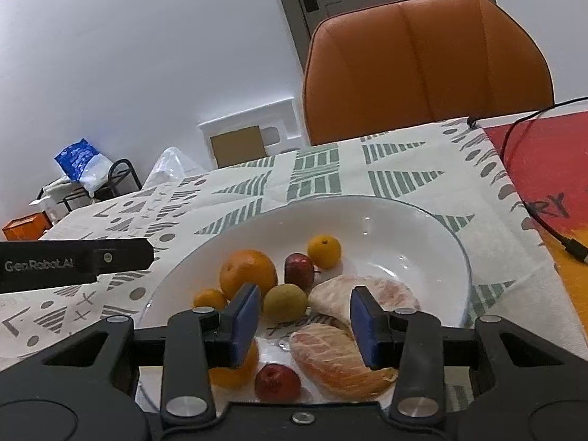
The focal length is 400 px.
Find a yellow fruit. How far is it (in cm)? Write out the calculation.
Location: (323, 249)
Edge pixels: (307, 252), (341, 252)
Size in pixels = 341 - 307 = 34 px
True size ~ 2.4 cm
Distance from the camera = focal length * true size / size in pixels = 400 * 2.4 / 34 = 28.2 cm
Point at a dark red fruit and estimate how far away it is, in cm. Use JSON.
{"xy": [276, 382], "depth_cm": 18.8}
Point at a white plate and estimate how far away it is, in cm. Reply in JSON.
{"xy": [387, 237], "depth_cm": 26.7}
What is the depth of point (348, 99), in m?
0.684
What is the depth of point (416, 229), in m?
0.251
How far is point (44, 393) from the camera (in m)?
0.051
